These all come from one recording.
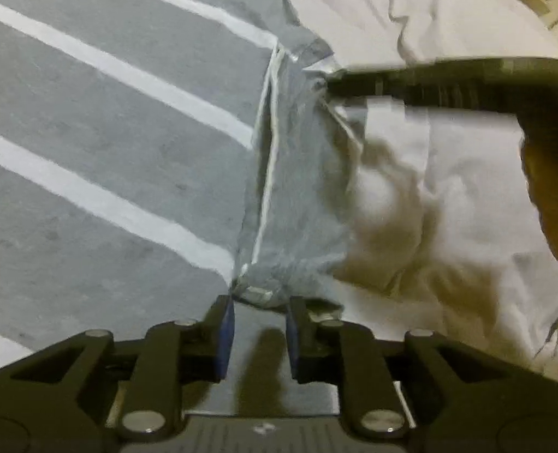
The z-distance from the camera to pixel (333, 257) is 19.2 centimetres.
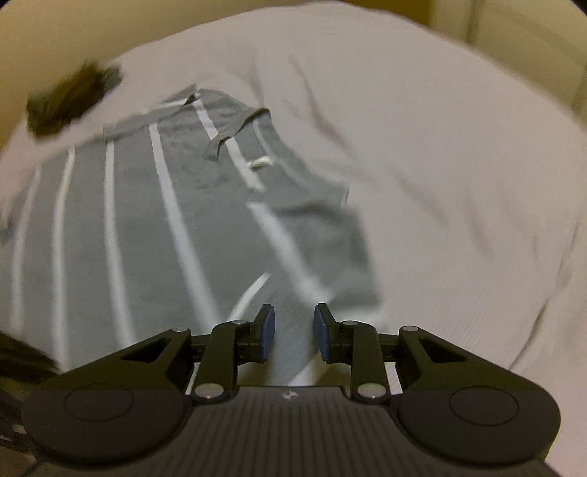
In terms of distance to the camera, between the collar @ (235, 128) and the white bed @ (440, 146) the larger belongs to the collar.
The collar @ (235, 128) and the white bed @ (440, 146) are 20.9 centimetres apart.
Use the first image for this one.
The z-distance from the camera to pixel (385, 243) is 21.3 centimetres.
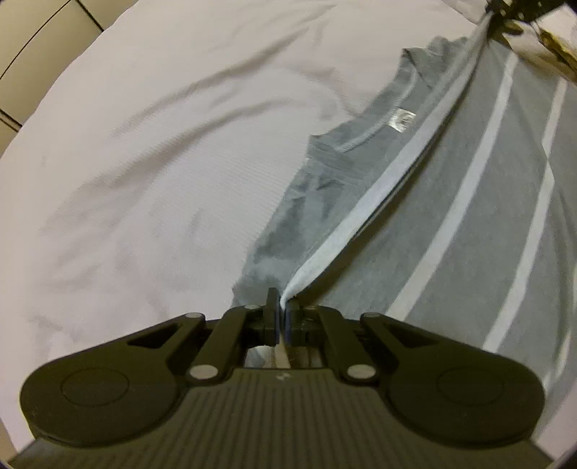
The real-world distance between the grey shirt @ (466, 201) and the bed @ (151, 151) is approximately 28.6 centimetres.
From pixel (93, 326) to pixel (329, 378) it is 24.3 centimetres.
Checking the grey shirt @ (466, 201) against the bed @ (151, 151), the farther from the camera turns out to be the bed.
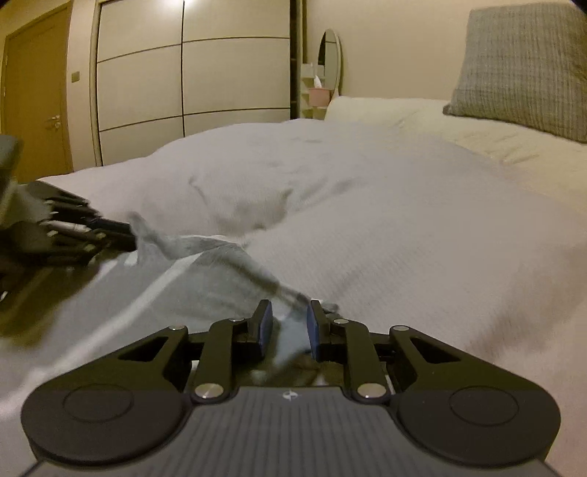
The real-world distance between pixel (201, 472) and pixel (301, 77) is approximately 217.2 centimetres.
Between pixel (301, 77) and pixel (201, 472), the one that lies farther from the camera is pixel (301, 77).
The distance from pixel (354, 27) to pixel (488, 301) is 164.5 centimetres.
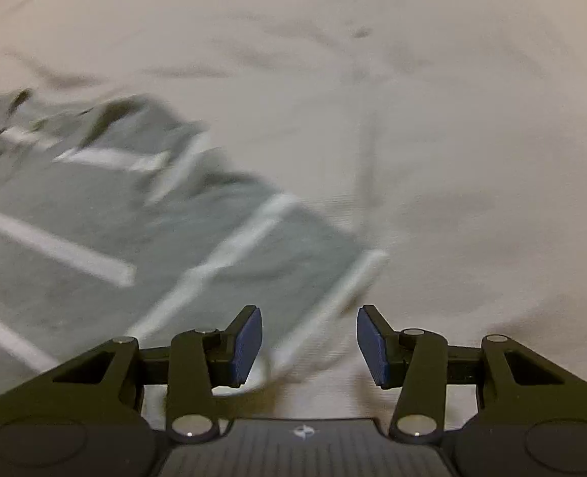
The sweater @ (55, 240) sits 20.6 centimetres from the camera.
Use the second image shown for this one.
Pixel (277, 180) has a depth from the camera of 21.6 centimetres.
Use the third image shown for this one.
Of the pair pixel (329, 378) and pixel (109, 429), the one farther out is pixel (329, 378).
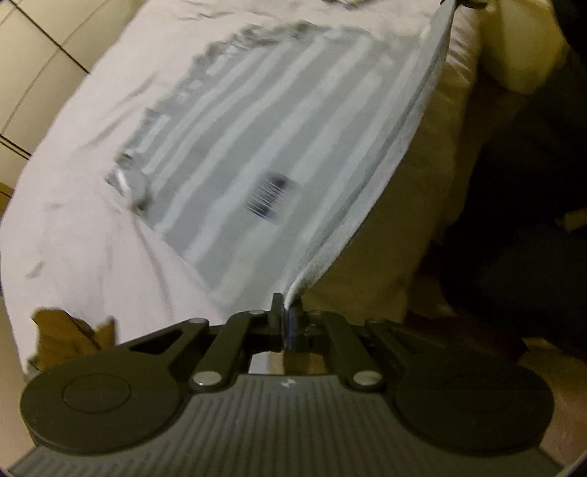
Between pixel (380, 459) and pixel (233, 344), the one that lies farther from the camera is pixel (233, 344).
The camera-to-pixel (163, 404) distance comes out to 4.7 centimetres.
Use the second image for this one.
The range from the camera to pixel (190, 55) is 39.2 centimetres.
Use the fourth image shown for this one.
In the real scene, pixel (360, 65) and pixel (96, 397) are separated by 158.8 centimetres, point to point.
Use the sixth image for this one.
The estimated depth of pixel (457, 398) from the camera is 4.6 centimetres.
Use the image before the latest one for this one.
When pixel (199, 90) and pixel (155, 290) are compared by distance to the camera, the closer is pixel (155, 290).
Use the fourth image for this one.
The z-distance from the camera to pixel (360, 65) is 118.6 centimetres.
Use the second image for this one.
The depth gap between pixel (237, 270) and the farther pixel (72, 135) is 14.4 centimetres.
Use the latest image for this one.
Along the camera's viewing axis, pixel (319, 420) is 4.7 centimetres out.
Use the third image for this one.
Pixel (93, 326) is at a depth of 19.7 centimetres.
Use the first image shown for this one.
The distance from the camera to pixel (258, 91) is 21.0 centimetres.
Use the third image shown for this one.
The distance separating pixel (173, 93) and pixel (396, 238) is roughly 27.5 centimetres.
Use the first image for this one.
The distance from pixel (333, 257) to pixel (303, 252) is 1.7 centimetres.
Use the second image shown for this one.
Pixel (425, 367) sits 5.9 centimetres from the camera.
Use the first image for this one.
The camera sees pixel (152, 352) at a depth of 8.4 centimetres.
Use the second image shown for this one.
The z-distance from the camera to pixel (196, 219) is 20.6 centimetres.
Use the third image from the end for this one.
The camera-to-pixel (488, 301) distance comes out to 10.1 centimetres.
